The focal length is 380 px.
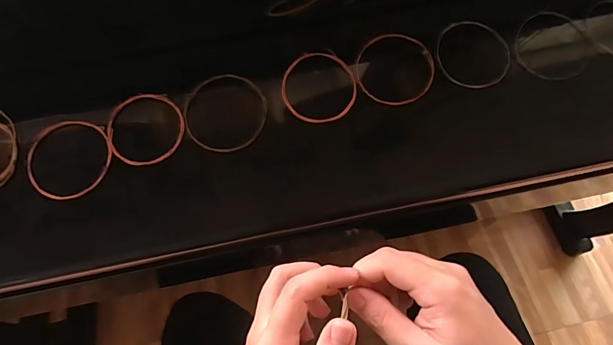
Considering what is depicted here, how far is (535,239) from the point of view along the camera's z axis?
1063 mm

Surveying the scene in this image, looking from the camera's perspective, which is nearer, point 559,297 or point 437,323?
point 437,323

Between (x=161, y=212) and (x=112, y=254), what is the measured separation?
0.34m

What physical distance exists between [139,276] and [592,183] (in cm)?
139.4

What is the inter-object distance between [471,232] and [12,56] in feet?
3.73

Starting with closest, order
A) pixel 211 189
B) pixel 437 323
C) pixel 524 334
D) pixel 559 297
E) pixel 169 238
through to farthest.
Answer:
pixel 437 323 → pixel 524 334 → pixel 559 297 → pixel 211 189 → pixel 169 238

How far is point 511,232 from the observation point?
1074mm

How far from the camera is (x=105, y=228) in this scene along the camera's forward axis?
203.6 cm

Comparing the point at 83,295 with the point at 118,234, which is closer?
the point at 83,295

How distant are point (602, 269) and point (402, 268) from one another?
1.08 meters

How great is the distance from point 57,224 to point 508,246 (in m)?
2.02

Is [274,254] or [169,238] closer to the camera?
[274,254]

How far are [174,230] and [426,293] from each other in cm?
213.2

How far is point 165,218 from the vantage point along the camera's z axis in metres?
2.16

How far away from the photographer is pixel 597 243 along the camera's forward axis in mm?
1043

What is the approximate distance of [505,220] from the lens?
1.09 meters

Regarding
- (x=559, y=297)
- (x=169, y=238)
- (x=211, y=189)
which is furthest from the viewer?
(x=169, y=238)

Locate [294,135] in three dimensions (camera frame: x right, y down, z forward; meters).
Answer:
(-0.045, -0.142, 1.462)

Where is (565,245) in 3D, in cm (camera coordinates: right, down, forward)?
(70.8, 19.8, 103.8)

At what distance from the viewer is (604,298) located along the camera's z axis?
98.9 cm

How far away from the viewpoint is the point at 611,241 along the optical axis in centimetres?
103.4

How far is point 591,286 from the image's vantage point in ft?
3.29

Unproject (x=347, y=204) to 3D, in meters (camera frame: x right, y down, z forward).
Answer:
(0.164, 0.130, 1.535)
